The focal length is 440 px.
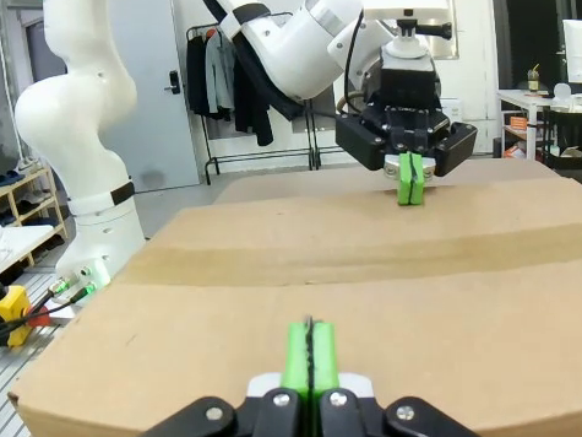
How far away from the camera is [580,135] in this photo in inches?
91.83

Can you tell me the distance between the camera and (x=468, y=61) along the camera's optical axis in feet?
12.10

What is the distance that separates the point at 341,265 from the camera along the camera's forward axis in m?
0.23

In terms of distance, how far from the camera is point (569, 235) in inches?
8.76

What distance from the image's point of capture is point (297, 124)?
13.348 feet

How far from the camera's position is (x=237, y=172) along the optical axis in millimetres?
4301

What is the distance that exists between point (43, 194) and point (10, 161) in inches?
15.90

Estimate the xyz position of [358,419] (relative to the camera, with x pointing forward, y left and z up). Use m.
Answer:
(0.097, -0.016, -0.048)

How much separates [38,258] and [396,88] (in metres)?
3.19

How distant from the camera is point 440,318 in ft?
0.56

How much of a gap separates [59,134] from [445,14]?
0.52 metres

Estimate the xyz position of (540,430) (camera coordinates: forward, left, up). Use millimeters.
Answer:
(111, -80, -67)

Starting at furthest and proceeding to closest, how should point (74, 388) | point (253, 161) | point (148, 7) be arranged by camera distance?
point (253, 161) > point (148, 7) > point (74, 388)

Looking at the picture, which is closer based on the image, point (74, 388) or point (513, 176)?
point (74, 388)

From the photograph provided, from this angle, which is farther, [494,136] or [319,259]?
[494,136]

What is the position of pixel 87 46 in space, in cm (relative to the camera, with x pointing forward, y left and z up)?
(58.6, 31.1, 26.5)

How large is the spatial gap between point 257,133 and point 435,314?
394.3cm

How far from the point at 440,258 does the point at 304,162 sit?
157.64 inches

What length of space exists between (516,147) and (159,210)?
2847 millimetres

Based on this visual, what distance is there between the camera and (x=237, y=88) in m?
3.87

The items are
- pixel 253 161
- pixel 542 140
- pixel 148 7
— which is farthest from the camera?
pixel 253 161

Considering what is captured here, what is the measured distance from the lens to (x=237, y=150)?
4230 mm

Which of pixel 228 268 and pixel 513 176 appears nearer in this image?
pixel 228 268
